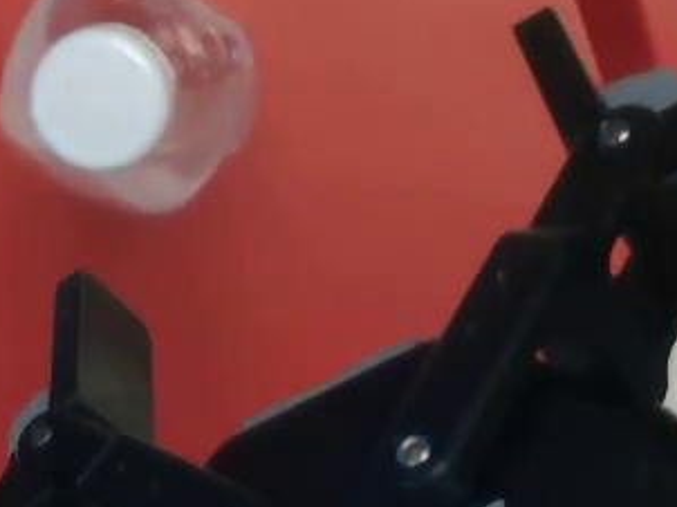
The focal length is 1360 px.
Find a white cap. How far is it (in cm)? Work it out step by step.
Pixel: (104, 86)
Endpoints: (101, 23), (101, 169)
Size in pixels = 169 - 23 = 146 px
Physical size ≈ 3.2 cm
Distance from the camera = focal length × physical size / size in pixels = 1360 × 3.2 / 146 = 29.8 cm
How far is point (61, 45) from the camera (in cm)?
30.2
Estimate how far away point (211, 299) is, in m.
0.538
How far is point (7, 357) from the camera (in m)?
0.551
